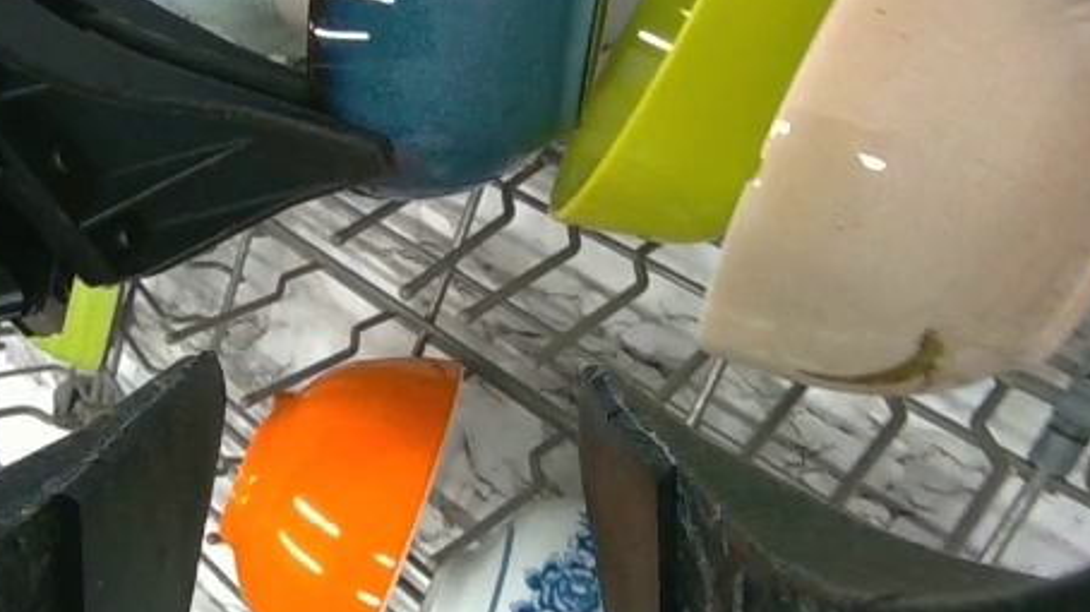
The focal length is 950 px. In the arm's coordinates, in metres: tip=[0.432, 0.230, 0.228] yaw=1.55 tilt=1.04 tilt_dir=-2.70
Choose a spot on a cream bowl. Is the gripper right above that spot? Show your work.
Cream bowl: pixel (966, 152)
Going straight down, the gripper lands at: (802, 316)
Error right in the picture ≈ 0.069 m
Error up in the picture ≈ 0.038 m
Picture right, in the arm's axes = (cos(yaw), sin(yaw)) = (cos(1.55), sin(1.55)) = (0.021, 1.000)
Picture up, in the arm's axes = (-sin(yaw), cos(yaw)) = (-1.000, 0.021)
Move = error right × picture right + error up × picture up = 0.069 × (0.021, 1.000) + 0.038 × (-1.000, 0.021) = (-0.037, 0.070) m
Target = tip + move = (0.432, 0.230) + (-0.037, 0.070) = (0.395, 0.300) m
Length of the move = √((-0.037)² + 0.070²) = 0.079 m
Lined up (within 0.02 m)? 0.079 ≥ 0.02, so no
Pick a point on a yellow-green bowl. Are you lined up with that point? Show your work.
Yellow-green bowl: pixel (661, 157)
Going straight down, the gripper lands at: (802, 316)
Error right in the picture ≈ 0.006 m (as if seen from straight overhead; perspective puts the point's pixel left of the landing spot)
Error up in the picture ≈ 0.043 m
Picture right, in the arm's axes = (cos(yaw), sin(yaw)) = (cos(1.55), sin(1.55)) = (0.021, 1.000)
Picture up, in the arm's axes = (-sin(yaw), cos(yaw)) = (-1.000, 0.021)
Move = error right × picture right + error up × picture up = 0.006 × (0.021, 1.000) + 0.043 × (-1.000, 0.021) = (-0.043, 0.007) m
Target = tip + move = (0.432, 0.230) + (-0.043, 0.007) = (0.389, 0.237) m
Length of the move = √((-0.043)² + 0.007²) = 0.044 m
Lined up (within 0.02 m)? 0.044 ≥ 0.02, so no
